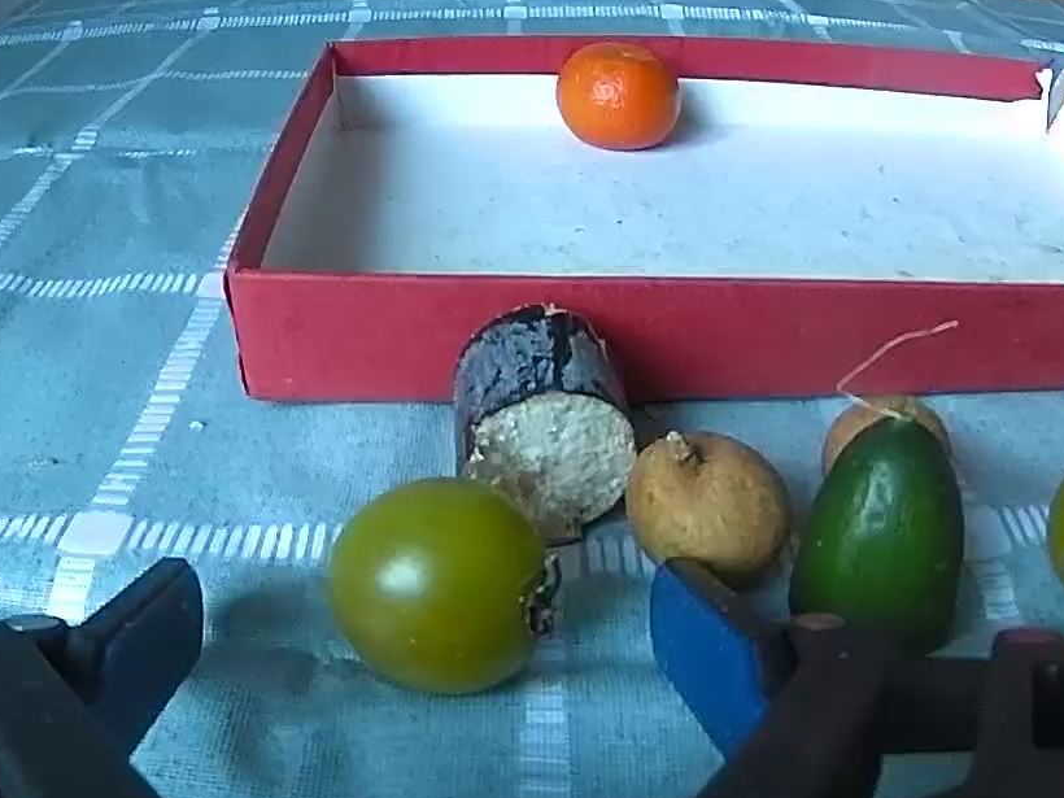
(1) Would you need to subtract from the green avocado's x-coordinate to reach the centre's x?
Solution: yes
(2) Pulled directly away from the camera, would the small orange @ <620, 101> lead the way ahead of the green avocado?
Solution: yes
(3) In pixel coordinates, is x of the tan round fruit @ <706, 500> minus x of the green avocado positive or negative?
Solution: negative
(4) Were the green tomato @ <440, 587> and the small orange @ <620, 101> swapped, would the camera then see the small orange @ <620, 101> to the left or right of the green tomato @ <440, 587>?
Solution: left
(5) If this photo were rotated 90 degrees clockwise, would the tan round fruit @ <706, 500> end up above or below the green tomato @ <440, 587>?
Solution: below
